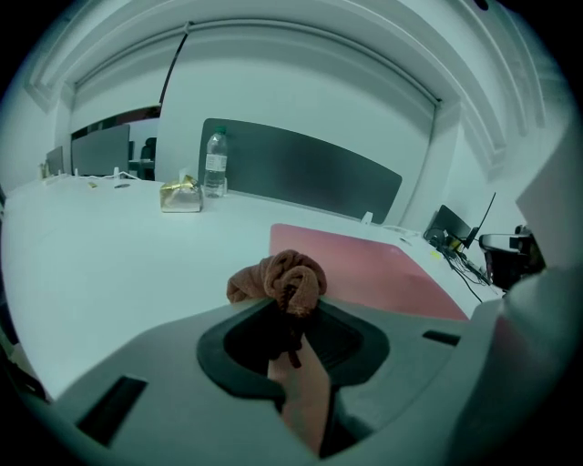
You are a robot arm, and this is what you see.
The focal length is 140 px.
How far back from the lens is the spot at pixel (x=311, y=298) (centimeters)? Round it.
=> 9 centimeters
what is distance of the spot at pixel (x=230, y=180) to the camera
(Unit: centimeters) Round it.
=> 44 centimeters
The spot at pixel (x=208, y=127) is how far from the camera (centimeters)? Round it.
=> 34 centimeters
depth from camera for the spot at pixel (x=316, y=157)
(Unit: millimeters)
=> 429 millimeters
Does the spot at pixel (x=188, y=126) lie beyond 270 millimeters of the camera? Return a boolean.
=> true
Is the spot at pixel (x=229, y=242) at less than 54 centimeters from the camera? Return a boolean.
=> true
